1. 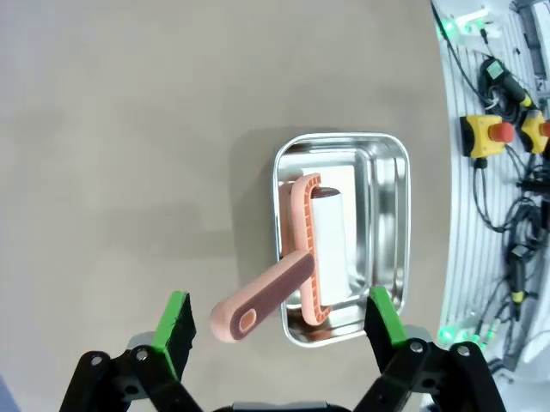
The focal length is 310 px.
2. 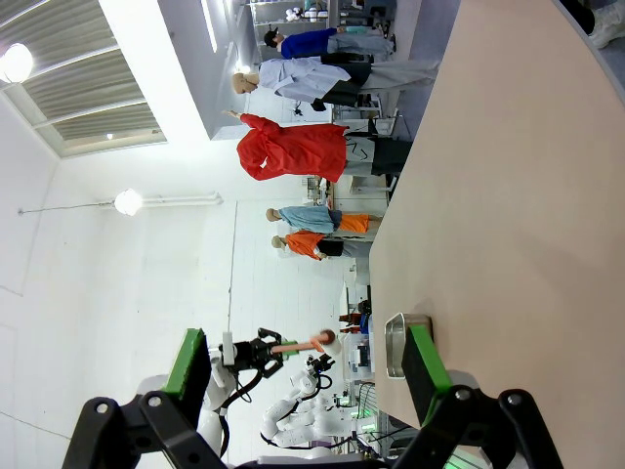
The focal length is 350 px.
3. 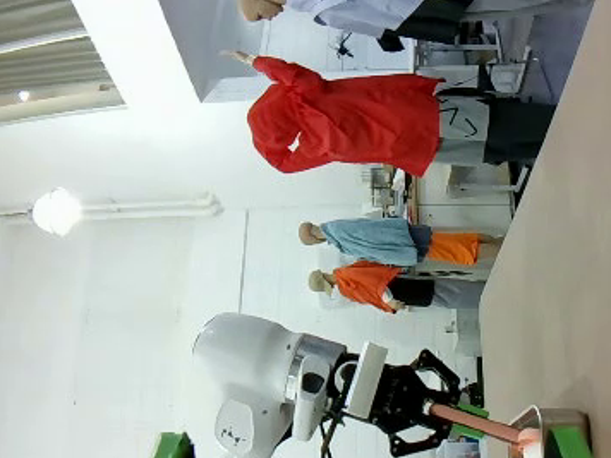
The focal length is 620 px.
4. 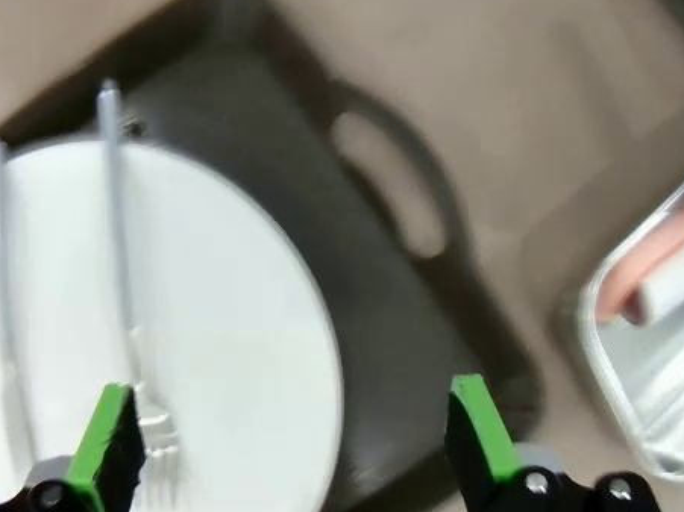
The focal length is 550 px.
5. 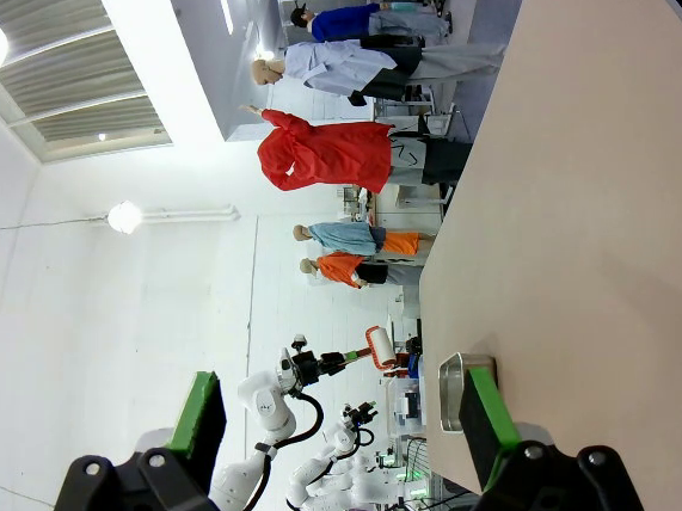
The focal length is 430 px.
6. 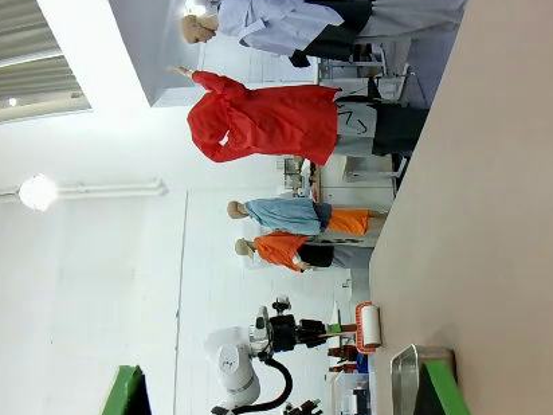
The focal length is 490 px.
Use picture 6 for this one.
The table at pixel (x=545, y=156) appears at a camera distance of 37.9 cm.
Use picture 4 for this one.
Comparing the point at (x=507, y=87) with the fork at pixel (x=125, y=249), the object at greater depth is the point at (x=507, y=87).
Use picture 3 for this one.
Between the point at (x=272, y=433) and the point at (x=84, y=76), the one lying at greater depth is the point at (x=84, y=76).
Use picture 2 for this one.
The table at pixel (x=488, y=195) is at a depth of 40.5 cm.
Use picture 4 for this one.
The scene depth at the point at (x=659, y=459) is 27.2 cm.
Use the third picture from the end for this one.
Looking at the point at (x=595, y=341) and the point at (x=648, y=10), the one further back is the point at (x=648, y=10).
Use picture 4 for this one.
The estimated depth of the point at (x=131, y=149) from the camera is 25.2 cm.
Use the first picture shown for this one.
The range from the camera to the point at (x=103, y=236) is 25.8 cm.
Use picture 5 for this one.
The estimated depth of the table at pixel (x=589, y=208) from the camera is 35.4 cm.
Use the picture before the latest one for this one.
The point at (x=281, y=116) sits 269.0 cm from the camera.
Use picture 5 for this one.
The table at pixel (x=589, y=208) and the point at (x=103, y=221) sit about 580.7 cm from each other.
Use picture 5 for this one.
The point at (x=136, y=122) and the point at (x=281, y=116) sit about 271.5 cm from each other.
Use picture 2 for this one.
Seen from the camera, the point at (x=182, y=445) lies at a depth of 7.2 cm.
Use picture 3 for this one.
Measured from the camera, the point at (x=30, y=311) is 496.3 cm away.
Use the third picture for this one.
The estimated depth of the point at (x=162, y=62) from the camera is 422.2 cm.
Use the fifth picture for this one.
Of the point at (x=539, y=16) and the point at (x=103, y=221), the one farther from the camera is the point at (x=103, y=221).
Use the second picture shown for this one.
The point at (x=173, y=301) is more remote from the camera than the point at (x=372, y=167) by 172.8 cm.
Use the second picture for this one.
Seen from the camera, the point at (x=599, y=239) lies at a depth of 21.2 cm.
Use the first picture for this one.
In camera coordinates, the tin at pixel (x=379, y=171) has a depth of 30.0 cm.
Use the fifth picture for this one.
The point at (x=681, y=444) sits 20.3 cm from the camera.
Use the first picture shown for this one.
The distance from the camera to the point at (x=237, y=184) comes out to 28.4 cm.
